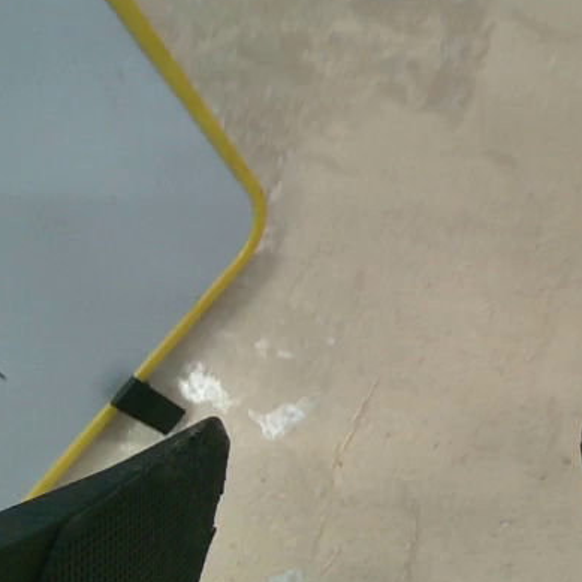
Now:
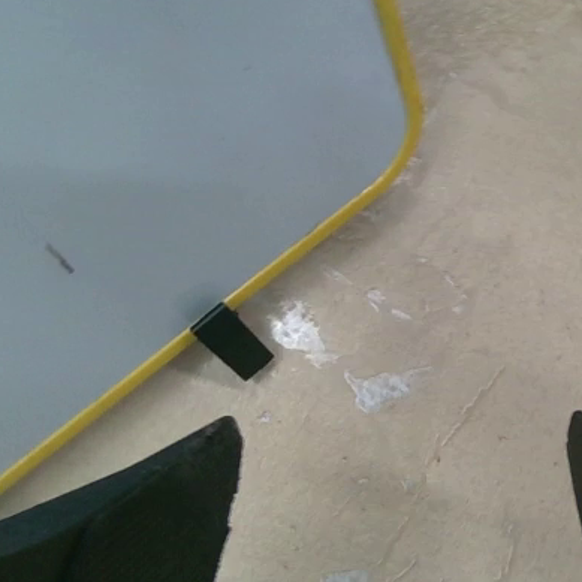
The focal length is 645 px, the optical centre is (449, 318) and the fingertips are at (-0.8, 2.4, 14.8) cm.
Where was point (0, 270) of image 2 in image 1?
out of view
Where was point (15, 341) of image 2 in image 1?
out of view
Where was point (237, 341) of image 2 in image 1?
[153, 405]
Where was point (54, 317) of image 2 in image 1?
out of view
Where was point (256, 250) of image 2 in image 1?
[152, 330]
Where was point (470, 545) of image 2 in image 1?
[380, 526]
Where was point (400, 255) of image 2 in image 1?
[275, 307]
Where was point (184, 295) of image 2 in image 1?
[99, 377]
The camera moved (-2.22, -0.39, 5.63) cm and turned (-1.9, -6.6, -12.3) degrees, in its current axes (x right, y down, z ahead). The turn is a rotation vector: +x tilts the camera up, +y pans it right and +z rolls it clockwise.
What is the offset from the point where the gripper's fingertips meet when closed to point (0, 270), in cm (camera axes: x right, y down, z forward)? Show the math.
Same point in image 1: out of view, so can't triangulate
Estimated depth ~ 14.3 cm
Right of the camera = (x - centre x) * depth / focal length = (0 - 449) * 14.3 / 645 = -10.0 cm
Down from the camera = (y - centre y) * depth / focal length = (270 - 318) * 14.3 / 645 = -1.1 cm
Offset = (right, down, depth) - fingertips = (-10.0, -1.1, 14.3) - (-0.8, 2.4, 14.8) = (-9.2, -3.5, -0.5) cm
Would the fingertips close on that exact spot? no
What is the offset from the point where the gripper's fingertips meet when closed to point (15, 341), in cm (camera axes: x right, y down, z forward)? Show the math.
Same point in image 1: out of view, so can't triangulate
Estimated depth ~ 15.9 cm
Right of the camera = (x - centre x) * depth / focal length = (15 - 449) * 15.9 / 645 = -10.7 cm
Down from the camera = (y - centre y) * depth / focal length = (341 - 318) * 15.9 / 645 = 0.6 cm
Offset = (right, down, depth) - fingertips = (-10.7, 0.6, 15.9) - (-0.8, 2.4, 14.8) = (-9.9, -1.8, 1.1) cm
Would the fingertips close on that exact spot? no
